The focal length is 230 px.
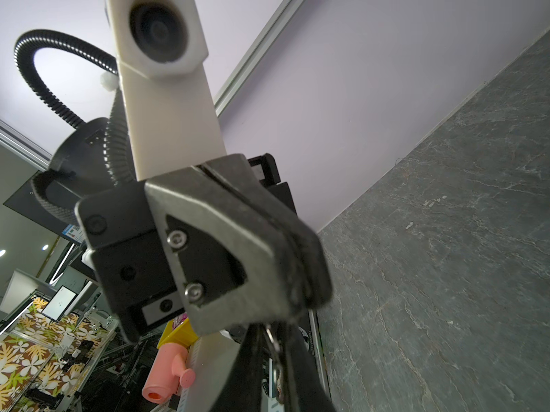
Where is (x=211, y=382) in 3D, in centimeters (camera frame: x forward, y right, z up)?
(59.6, -16.1, -41.7)

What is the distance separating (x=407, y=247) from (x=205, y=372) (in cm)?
60.7

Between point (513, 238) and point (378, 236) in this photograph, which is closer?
point (513, 238)

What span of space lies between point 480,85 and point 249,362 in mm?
659

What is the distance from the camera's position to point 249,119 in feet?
1.809

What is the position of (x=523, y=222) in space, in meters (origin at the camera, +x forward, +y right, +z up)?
(0.287, 0.303, -0.019)

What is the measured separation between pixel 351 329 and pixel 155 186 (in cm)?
39.5

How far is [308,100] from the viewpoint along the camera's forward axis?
0.531m

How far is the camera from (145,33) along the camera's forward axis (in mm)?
91

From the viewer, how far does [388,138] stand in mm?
561

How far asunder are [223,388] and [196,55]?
0.381 ft

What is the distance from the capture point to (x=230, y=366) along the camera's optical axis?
571 mm

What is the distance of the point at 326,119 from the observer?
0.547 meters

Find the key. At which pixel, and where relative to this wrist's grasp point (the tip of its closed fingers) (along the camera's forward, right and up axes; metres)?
(272, 342), offset (-0.017, 0.001, 0.005)

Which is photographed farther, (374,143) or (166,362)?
(166,362)

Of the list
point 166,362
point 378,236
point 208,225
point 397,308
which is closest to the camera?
point 208,225

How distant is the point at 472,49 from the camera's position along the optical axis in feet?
1.578

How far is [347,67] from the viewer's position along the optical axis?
50.0 centimetres
